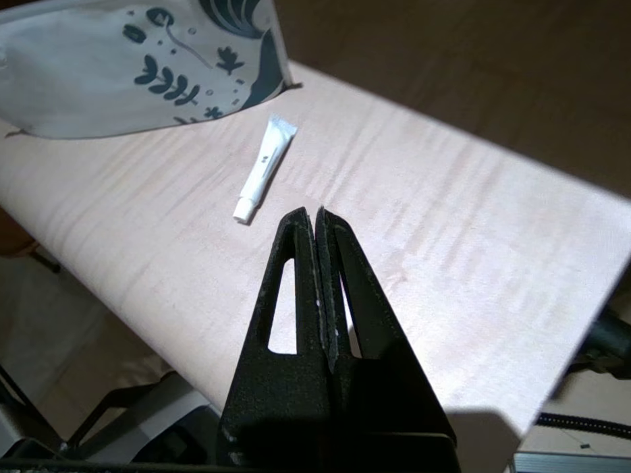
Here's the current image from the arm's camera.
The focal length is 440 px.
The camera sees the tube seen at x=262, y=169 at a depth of 264 millimeters.
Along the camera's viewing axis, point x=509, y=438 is 199 millimeters out.
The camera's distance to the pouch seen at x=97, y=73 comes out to 260 millimeters.
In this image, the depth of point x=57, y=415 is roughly 1025 millimeters.
